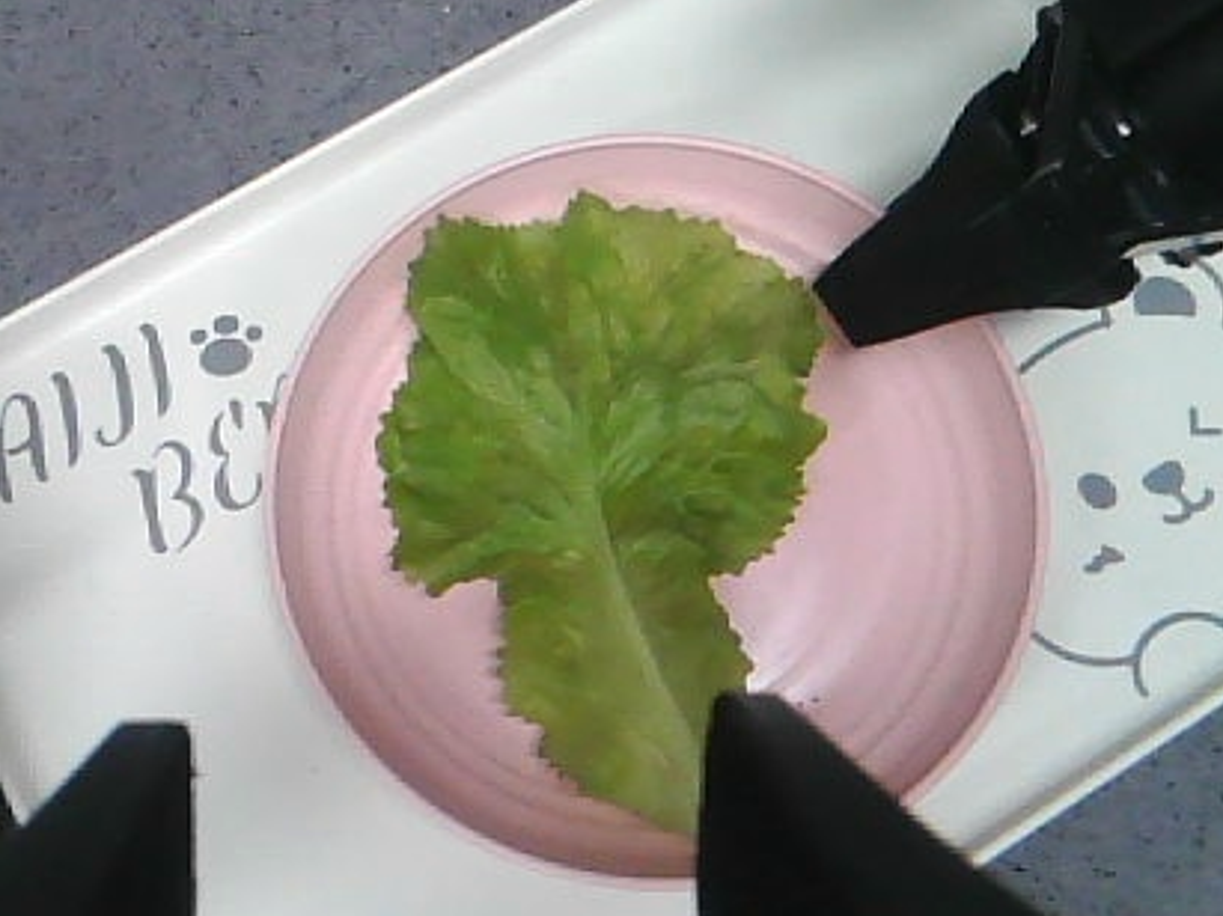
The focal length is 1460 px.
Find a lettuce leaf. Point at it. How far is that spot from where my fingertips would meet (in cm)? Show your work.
Where the fingertips would meet: at (439, 798), depth ≈ 12.0 cm
Lettuce leaf: at (602, 435), depth ≈ 38.8 cm
Forward = object depth − fingertip depth = 38.8 − 12.0 = 26.8 cm
Right of the fingertips ≈ 4.4 cm
Down from the fingertips ≈ -2.9 cm
Distance = √(forward² + right² + down²) = √(26.8² + 4.4² + (-2.9)²) = 27.3 cm
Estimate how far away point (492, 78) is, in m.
0.45
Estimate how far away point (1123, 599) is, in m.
0.38
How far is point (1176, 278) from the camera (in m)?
0.41
